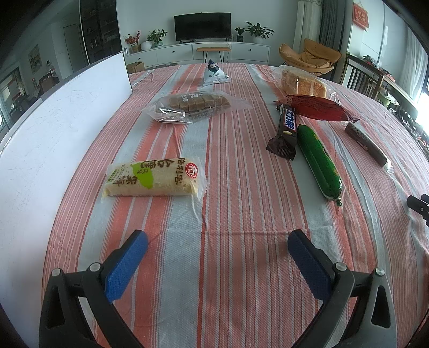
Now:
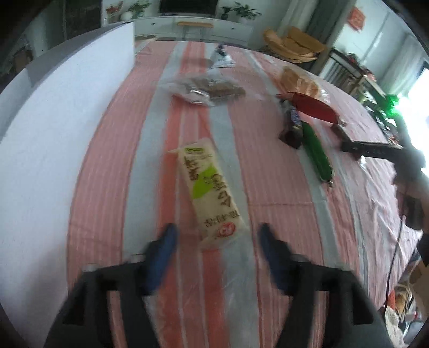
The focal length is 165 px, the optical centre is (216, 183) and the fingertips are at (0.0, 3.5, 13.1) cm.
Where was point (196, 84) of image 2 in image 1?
[173, 102]
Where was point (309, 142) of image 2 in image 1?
[308, 149]
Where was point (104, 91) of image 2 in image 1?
[97, 117]
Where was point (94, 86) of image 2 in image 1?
[86, 112]
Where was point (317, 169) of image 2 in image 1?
[319, 183]
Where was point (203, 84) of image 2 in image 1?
[179, 102]
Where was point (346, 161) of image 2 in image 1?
[367, 168]
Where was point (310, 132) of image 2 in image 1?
[310, 137]
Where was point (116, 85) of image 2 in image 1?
[110, 112]
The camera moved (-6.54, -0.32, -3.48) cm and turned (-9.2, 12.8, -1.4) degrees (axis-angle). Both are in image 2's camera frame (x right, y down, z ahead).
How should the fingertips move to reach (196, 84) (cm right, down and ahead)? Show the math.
Match in image 1: (173, 102)
Lens distortion: large, but it has little effect on this depth
Without the rotation = (173, 102) rotated by (9.2, -12.8, 1.4) degrees = (126, 54)
Shift in x = 126 - 196 = -70 px
Pixels from centre = 126 - 216 = -90 px
Depth = (focal length × move right - pixels from centre × move ahead) / shift = (165 × (-6.54) - (-90) × (-3.48)) / (-70) = (-1079.1 - 313.2) / (-70) = -1392.3 / (-70) = 19.9 cm
Right of the camera ≈ -2.8 cm
Down from the camera ≈ -13.9 cm
From the fingertips = (right, down, depth) - fingertips = (-2.8, -13.9, 19.9) - (0.0, 3.5, 13.1) = (-2.8, -17.4, 6.8) cm
Would the fingertips close on that exact spot? no
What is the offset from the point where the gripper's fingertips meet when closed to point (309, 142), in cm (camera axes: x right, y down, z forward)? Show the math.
Match in image 1: (308, 149)
Lens distortion: too large to triangulate
Depth ≈ 18.9 cm
Right of the camera ≈ 12.3 cm
Down from the camera ≈ -5.6 cm
From the fingertips = (right, down, depth) - fingertips = (12.3, -5.6, 18.9) - (0.0, 3.5, 13.1) = (12.3, -9.1, 5.8) cm
Would the fingertips close on that exact spot? no
